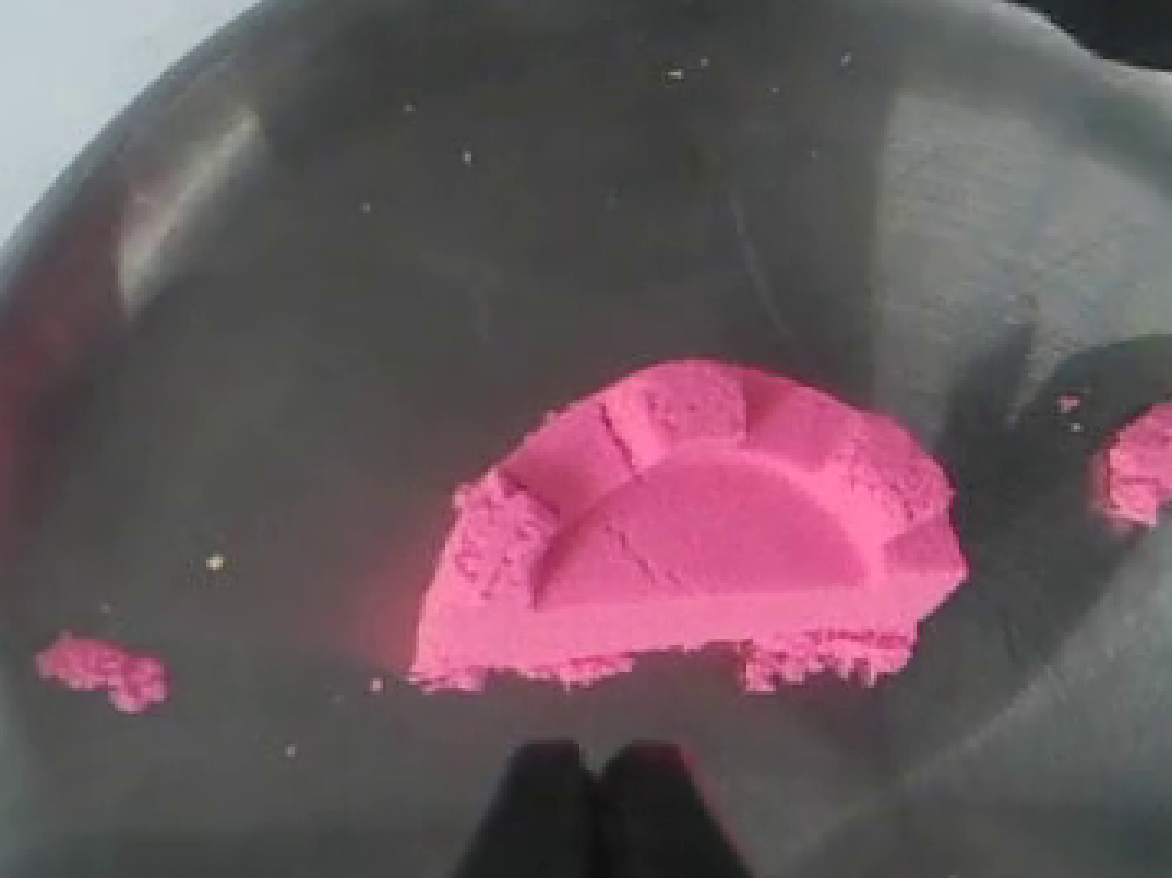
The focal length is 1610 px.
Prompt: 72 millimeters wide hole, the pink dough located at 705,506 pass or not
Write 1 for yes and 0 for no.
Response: 1

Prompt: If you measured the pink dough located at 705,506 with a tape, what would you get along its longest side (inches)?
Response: 2.4

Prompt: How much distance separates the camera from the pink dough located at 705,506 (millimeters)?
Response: 194

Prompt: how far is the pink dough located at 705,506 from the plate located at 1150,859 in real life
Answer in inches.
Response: 3.3

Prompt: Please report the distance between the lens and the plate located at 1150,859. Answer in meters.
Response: 0.221

